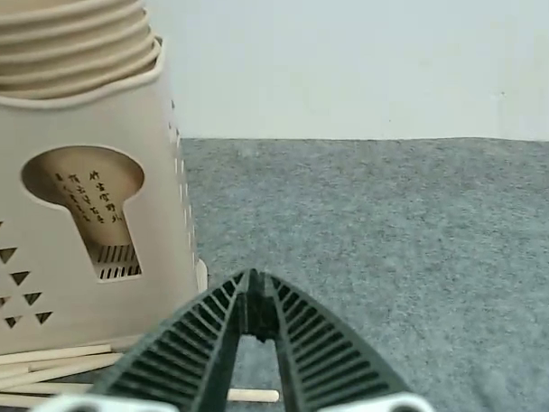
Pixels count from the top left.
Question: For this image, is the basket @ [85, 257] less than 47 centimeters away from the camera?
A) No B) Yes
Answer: B

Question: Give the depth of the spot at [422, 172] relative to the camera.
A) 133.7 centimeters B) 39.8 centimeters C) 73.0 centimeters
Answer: B

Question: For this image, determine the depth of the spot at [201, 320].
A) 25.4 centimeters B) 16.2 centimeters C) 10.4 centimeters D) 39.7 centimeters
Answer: C

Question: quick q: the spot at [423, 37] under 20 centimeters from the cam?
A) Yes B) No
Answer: B

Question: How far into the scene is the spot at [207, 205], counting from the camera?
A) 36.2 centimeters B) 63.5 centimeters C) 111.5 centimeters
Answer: A

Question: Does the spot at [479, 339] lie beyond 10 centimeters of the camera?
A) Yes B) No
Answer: A

